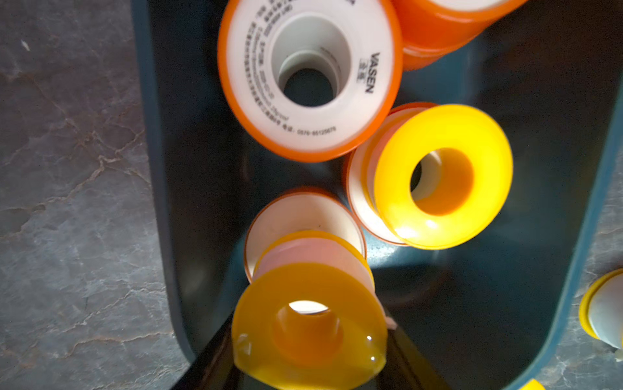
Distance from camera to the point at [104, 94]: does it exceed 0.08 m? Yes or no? yes
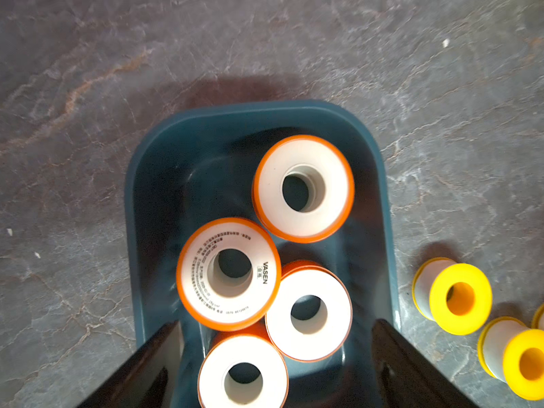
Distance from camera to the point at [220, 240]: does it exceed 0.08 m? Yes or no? yes
